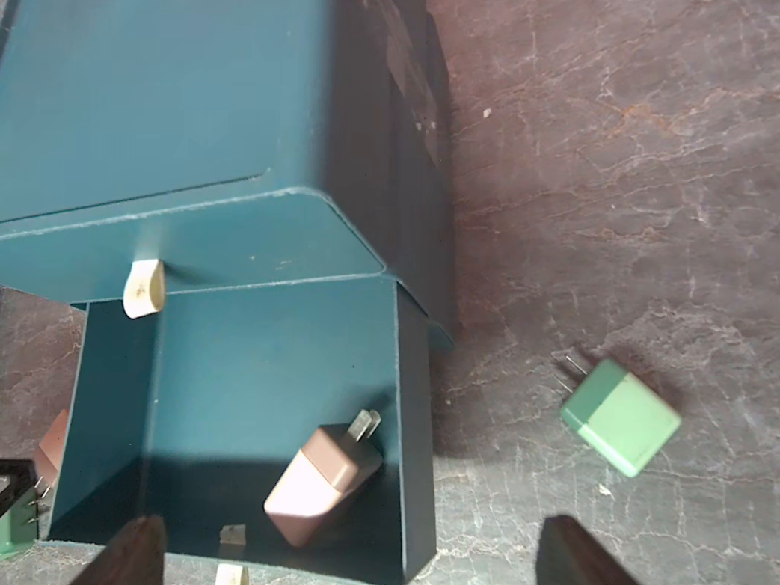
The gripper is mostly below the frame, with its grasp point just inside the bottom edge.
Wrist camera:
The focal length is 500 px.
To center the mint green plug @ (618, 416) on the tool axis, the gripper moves 144 millimetres to the right and 98 millimetres down.
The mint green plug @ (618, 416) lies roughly 225 millimetres from the fingertips.
